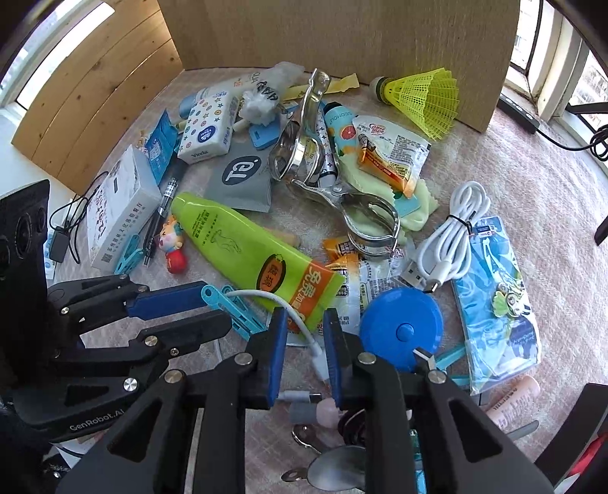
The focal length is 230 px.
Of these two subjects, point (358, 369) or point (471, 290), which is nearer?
point (358, 369)

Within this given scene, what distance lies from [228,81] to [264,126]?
100mm

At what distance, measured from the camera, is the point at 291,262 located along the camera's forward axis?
13.2 centimetres

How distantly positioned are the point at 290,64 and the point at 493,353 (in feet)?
0.950

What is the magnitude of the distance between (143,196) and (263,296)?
164mm

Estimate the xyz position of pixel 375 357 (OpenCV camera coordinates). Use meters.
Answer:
(0.025, 0.037, 0.075)

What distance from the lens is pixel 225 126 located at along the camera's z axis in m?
0.189

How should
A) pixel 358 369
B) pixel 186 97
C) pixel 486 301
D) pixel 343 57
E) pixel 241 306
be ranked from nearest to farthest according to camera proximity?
pixel 358 369, pixel 486 301, pixel 241 306, pixel 343 57, pixel 186 97

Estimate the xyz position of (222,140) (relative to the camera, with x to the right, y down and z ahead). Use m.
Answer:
(-0.076, -0.104, 0.188)

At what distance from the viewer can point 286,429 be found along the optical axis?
12.5 centimetres

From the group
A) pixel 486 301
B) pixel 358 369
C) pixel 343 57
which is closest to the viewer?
pixel 358 369

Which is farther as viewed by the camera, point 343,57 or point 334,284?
point 343,57

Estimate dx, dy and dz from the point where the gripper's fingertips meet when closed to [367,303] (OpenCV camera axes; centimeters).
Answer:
(3.5, -0.8, 0.1)

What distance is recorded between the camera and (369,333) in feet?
0.378

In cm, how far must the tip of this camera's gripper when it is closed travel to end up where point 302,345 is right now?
2.2

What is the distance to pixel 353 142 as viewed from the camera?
15.1 centimetres

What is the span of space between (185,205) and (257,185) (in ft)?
0.203

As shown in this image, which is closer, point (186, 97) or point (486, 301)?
point (486, 301)

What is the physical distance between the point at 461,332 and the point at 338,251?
0.094 m

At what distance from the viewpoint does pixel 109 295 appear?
10.6 cm

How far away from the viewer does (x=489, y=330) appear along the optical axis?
9.7 centimetres

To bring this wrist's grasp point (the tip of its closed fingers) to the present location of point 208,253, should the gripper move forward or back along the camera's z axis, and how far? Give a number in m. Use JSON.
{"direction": "forward", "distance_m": 0.030}

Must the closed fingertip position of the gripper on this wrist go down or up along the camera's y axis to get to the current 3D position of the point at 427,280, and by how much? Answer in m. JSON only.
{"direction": "up", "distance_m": 0.023}

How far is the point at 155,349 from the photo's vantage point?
0.085 m

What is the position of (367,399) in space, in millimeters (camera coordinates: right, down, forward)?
(20, 46, 62)

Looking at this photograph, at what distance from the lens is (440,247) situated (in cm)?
11.4

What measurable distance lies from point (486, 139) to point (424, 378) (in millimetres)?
200
